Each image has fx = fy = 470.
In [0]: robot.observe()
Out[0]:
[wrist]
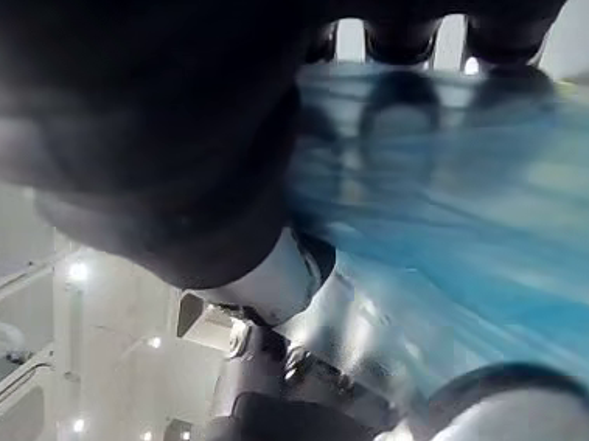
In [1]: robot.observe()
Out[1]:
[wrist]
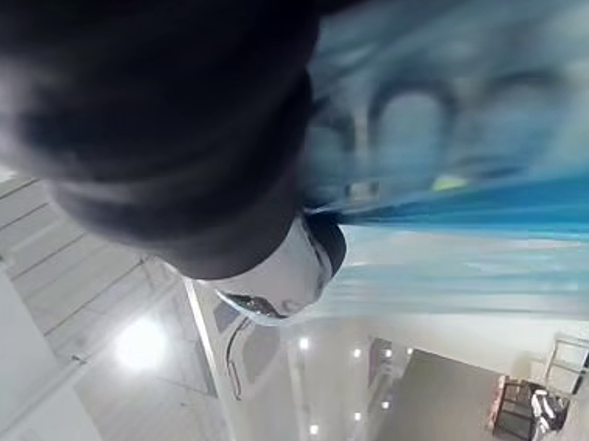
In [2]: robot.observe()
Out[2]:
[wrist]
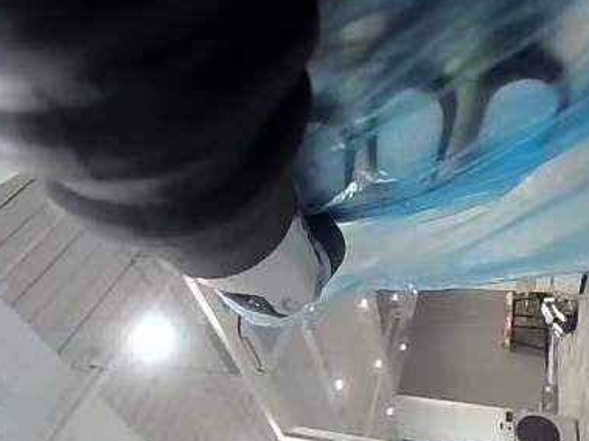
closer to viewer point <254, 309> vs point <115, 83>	point <115, 83>
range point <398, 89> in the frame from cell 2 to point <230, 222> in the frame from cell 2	1.5 inches
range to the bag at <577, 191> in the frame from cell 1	3.4 inches
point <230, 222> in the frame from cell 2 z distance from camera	2.7 inches
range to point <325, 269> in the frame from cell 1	4.2 inches
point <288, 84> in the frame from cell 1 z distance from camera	2.5 inches
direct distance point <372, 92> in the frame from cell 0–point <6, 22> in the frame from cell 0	2.5 inches
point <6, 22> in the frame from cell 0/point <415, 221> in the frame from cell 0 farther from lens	point <415, 221> in the frame from cell 0
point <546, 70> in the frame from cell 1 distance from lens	2.7 inches
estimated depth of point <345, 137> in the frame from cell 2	3.5 inches
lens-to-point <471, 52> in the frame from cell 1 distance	2.7 inches
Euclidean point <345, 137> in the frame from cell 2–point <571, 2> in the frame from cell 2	1.6 inches
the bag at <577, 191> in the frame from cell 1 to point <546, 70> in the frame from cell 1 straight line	1.1 inches
